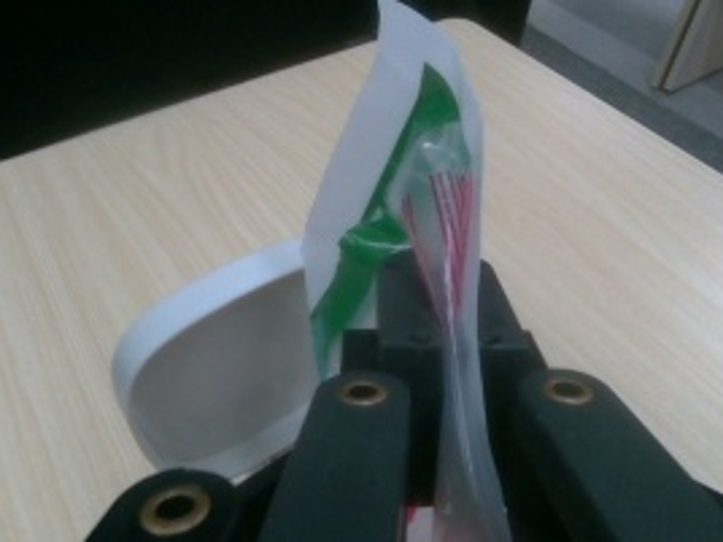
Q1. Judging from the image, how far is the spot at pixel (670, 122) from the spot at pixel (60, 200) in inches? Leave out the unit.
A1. 63.0

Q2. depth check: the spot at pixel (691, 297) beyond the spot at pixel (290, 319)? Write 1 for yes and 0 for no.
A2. 1

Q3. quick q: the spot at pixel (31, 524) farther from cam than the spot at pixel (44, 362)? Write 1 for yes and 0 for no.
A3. 0

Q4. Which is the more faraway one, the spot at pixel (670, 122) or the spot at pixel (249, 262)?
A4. spot at pixel (670, 122)

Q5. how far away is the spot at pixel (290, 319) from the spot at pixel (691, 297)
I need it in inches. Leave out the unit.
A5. 12.2

